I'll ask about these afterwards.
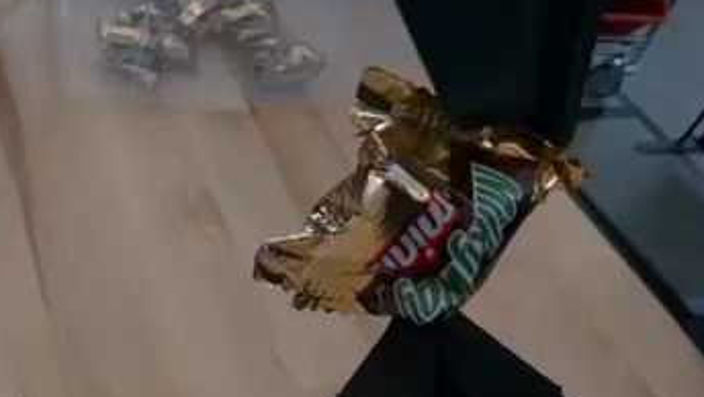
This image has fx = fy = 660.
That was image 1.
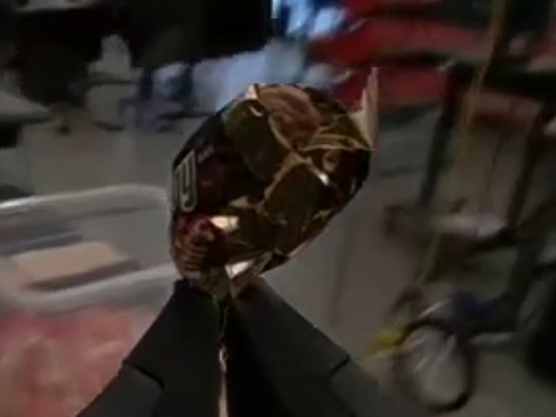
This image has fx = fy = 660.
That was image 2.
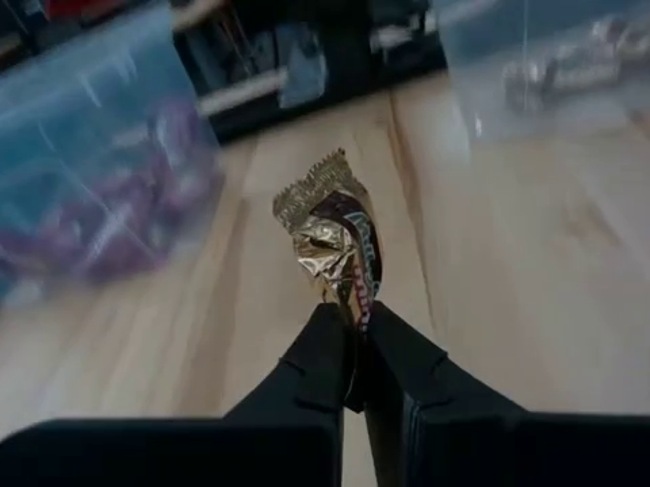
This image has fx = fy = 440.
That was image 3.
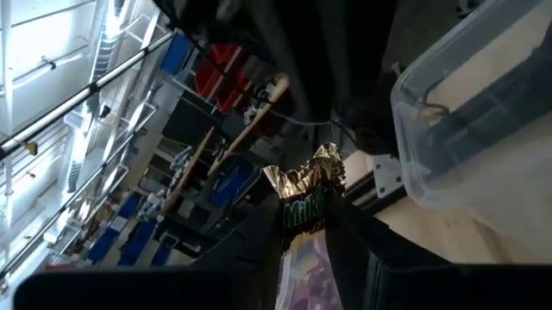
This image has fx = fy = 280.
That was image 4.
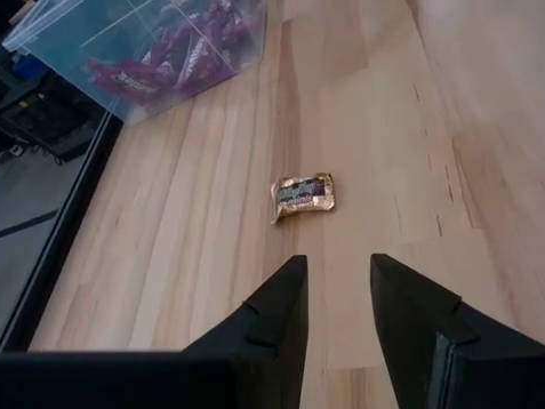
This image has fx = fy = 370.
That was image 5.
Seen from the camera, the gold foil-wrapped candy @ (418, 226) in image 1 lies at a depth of 3.9 in.
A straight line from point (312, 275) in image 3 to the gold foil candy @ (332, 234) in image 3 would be 0.4 in long.
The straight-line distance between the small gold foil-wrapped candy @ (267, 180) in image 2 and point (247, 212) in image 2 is 0.2 in.
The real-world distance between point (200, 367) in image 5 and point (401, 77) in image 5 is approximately 11.7 in.
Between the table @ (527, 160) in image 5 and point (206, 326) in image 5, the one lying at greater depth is point (206, 326) in image 5.
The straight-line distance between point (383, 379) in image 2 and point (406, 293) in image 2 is 27.5 in.
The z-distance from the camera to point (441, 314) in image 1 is 3.9 in.
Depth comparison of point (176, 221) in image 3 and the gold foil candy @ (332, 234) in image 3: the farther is point (176, 221) in image 3.
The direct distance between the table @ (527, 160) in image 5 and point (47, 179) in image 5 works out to 128.0 in.
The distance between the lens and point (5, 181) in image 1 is 12.5 in.
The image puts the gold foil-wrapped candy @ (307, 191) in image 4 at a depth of 3.9 in.
